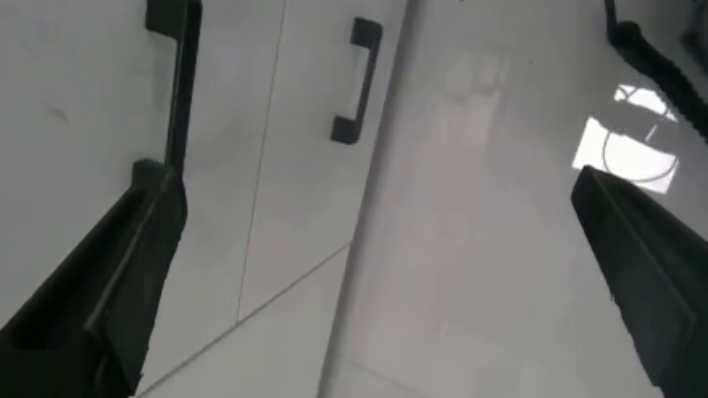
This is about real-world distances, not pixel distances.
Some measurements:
Prompt: So how far is the point at 431,160 from the point at 345,50?
Response: approximately 26.7 cm

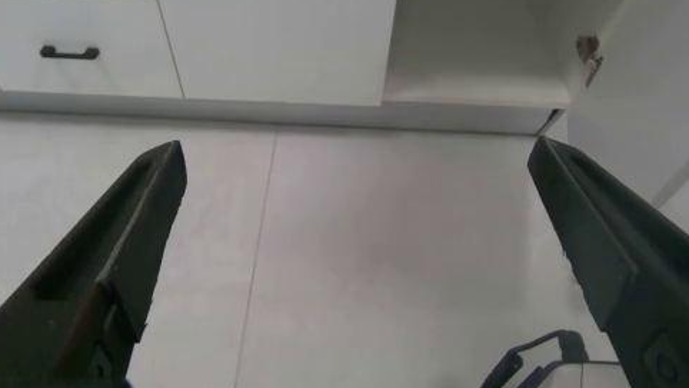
Prompt: So how far is the point at 482,45 from the point at 468,385?
Response: approximately 68.5 cm

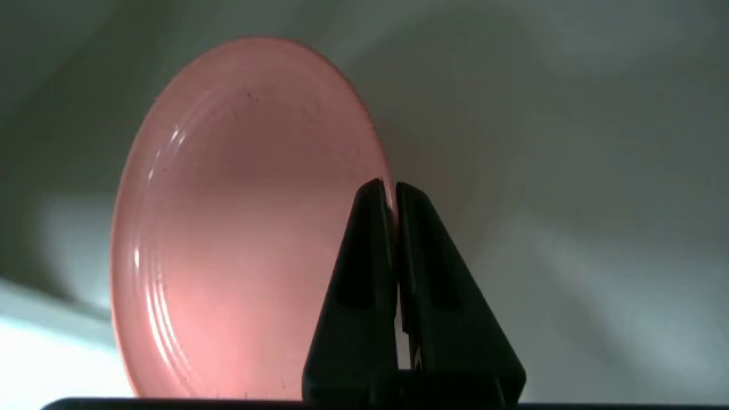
Prompt: So how far is the point at 632,198 from the point at 263,147?
Response: approximately 16.3 cm

